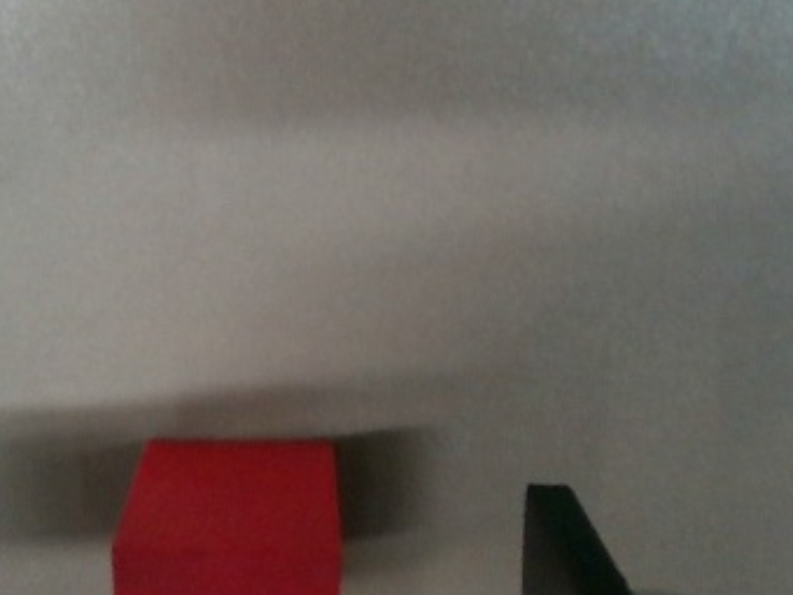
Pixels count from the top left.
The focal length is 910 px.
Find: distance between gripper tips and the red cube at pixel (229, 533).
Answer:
1.0 inches
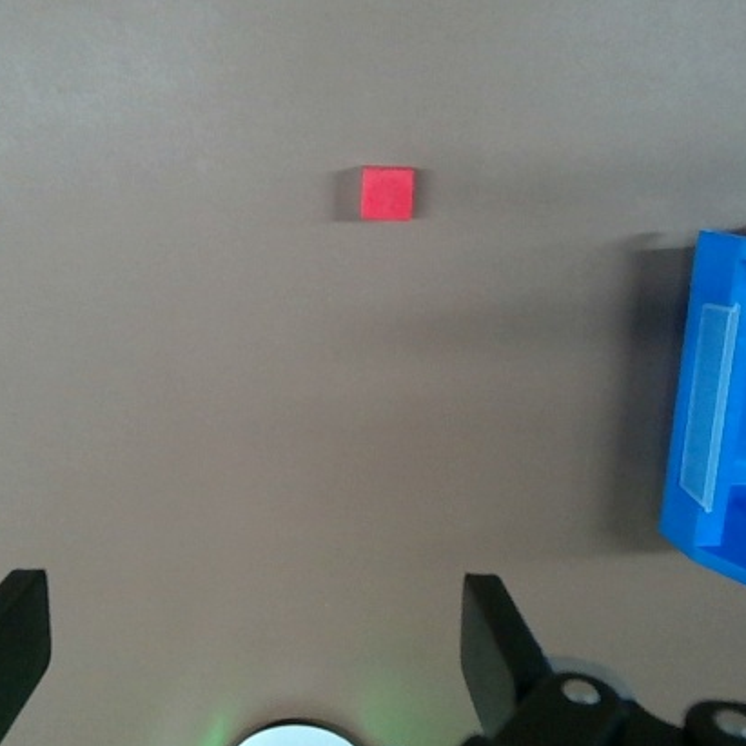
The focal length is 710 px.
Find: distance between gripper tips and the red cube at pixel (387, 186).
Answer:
15.3 inches
